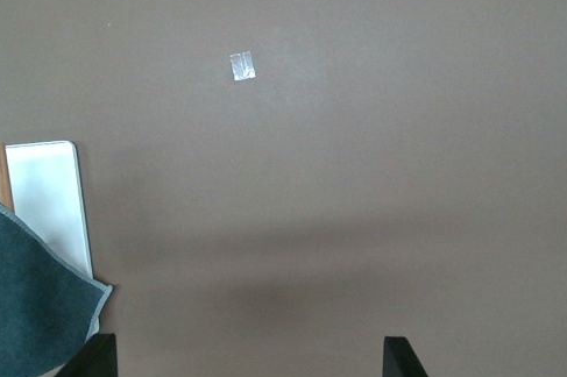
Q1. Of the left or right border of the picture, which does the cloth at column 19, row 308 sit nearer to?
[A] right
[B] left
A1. [B] left

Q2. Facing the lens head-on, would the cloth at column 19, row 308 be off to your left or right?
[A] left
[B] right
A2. [B] right

